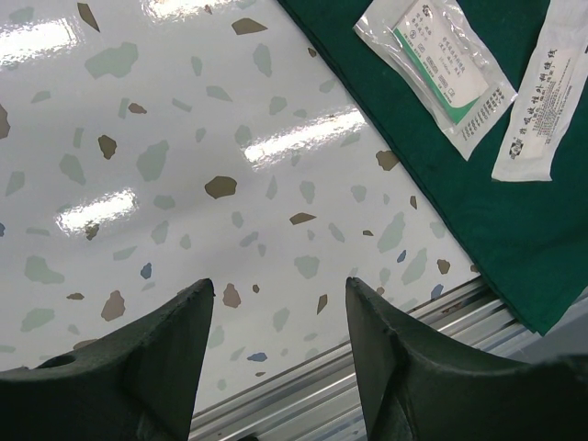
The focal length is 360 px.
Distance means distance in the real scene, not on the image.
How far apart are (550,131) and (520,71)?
6.3cm

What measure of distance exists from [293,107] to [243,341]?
17.2 cm

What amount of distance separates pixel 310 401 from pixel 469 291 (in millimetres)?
180

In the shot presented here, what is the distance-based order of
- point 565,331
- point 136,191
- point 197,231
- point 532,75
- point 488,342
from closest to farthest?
point 136,191 < point 197,231 < point 532,75 < point 488,342 < point 565,331

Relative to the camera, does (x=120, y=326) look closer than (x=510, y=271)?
Yes

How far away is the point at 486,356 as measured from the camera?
73 mm

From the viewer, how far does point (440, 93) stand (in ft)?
0.765

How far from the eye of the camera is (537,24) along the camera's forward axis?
0.787 feet

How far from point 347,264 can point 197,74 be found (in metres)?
0.165

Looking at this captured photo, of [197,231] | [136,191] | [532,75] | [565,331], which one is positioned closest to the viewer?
[136,191]

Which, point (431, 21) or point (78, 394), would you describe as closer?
point (78, 394)

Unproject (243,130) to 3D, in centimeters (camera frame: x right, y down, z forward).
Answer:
(-3.3, -5.4, 20.9)

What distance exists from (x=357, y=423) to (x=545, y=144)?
30.7 cm

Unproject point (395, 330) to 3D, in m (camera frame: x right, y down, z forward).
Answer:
(0.024, 0.027, 0.091)

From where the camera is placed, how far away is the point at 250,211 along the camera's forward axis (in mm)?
231

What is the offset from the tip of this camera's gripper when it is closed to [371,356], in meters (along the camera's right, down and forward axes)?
(0.029, 0.014, -0.045)

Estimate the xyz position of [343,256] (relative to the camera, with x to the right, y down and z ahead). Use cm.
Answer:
(3.2, 2.5, 26.9)

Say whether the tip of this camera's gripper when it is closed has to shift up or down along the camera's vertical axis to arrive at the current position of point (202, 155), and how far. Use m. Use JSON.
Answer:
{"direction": "up", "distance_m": 0.064}

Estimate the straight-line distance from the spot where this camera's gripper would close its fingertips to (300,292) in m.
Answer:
0.124

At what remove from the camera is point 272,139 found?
217 millimetres

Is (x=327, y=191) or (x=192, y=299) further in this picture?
(x=327, y=191)

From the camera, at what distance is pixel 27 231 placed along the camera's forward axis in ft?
0.629

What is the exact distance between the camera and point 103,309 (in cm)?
22.3

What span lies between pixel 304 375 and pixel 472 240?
183mm

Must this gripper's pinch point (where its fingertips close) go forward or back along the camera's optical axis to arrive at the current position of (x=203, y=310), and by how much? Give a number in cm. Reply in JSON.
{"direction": "back", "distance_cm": 1.8}

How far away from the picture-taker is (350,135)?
0.233 m

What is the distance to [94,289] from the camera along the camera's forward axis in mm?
216
